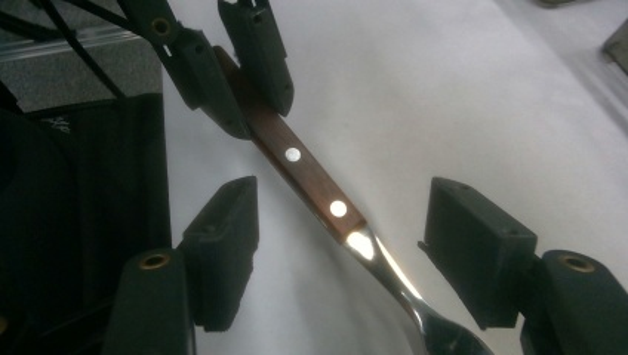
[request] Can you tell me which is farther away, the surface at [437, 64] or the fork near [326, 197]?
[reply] The surface at [437, 64].
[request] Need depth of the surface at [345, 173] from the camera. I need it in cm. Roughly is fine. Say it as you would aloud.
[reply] Fifteen centimetres.
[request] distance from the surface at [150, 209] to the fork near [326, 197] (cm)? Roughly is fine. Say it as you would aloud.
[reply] Fourteen centimetres.
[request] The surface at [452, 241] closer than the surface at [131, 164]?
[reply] Yes.
